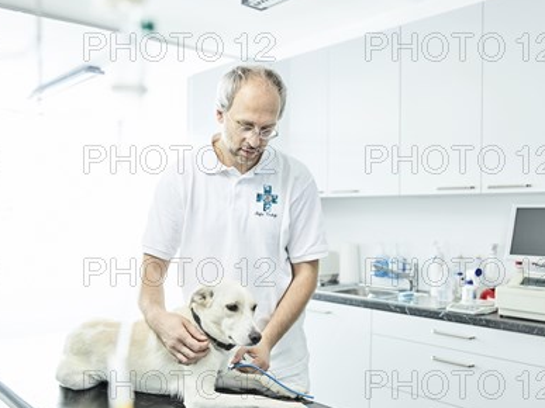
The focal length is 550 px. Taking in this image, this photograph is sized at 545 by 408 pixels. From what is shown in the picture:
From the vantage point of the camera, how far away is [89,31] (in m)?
3.48

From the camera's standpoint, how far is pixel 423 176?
2987 mm

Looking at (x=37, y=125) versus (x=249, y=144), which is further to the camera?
(x=37, y=125)

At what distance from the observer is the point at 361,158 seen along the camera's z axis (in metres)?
3.25

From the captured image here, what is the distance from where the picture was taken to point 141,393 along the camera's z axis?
4.68 feet

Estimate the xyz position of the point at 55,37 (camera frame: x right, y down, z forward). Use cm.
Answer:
(-141, -108, 347)

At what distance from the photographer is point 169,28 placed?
12.0ft

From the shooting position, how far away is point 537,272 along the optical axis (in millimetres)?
2630

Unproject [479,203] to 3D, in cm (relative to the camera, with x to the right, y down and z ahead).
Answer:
(110, 0, 308)

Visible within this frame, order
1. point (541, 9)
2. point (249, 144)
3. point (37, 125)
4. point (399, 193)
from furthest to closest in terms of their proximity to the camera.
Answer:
point (37, 125) → point (399, 193) → point (541, 9) → point (249, 144)

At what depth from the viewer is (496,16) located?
2.74 m

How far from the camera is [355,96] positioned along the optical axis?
3284 mm

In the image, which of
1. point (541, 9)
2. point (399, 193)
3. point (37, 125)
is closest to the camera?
point (541, 9)

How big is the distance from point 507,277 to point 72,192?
9.49 ft

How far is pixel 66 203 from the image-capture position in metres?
3.96

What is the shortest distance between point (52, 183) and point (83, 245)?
0.59 metres

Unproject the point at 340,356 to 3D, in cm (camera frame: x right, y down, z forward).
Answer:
(36, 82, 301)

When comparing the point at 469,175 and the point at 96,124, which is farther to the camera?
the point at 96,124

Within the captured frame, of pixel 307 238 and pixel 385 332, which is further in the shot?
pixel 385 332

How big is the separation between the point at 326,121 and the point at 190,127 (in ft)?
4.16

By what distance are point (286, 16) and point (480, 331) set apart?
7.11 ft

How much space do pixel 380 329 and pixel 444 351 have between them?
0.34 metres

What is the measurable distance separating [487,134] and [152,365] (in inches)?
80.6
